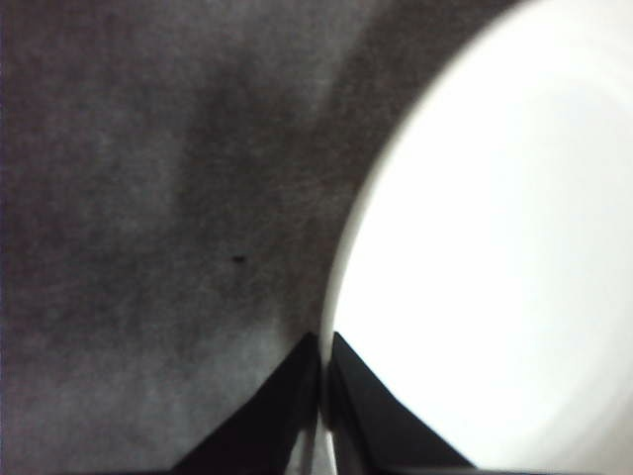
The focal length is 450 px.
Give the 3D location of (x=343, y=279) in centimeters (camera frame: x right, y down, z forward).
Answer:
(0.6, 1.2, 13.0)

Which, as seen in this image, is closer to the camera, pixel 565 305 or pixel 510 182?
pixel 510 182

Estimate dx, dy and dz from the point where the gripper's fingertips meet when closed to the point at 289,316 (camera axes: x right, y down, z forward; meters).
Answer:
(-0.012, -0.005, 0.019)

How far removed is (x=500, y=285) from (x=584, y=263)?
3.7cm

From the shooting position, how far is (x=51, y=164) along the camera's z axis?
0.323ft

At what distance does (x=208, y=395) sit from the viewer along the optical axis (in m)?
0.134

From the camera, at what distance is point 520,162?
0.142 metres

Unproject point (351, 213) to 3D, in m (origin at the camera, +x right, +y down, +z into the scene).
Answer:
(0.009, -0.008, 0.145)

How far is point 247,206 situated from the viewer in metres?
0.125

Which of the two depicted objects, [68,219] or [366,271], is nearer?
[68,219]

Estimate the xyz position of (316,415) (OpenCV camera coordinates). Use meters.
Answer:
(-0.002, 0.042, 0.108)

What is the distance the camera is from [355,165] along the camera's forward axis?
141 mm

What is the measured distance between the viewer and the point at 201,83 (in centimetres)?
11.0

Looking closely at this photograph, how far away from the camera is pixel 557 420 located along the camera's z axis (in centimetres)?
16.9

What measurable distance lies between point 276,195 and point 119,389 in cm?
6.7

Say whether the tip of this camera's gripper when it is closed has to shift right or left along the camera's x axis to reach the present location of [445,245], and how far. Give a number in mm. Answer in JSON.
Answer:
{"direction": "right", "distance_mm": 36}

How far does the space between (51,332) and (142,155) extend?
4.7 centimetres

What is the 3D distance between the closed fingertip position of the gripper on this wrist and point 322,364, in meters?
0.015

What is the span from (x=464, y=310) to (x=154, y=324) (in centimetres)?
9.4

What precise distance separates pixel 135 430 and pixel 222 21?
110 millimetres

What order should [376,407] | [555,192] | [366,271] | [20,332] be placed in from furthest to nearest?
[555,192] > [366,271] > [20,332] > [376,407]

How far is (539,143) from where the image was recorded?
0.466 feet

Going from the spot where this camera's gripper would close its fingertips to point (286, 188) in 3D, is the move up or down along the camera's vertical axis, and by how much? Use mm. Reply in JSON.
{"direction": "up", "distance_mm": 44}

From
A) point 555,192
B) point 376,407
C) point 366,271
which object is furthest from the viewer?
point 555,192

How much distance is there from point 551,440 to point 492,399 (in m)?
0.035

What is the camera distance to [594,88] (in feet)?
0.465

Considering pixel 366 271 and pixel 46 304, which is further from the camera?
pixel 366 271
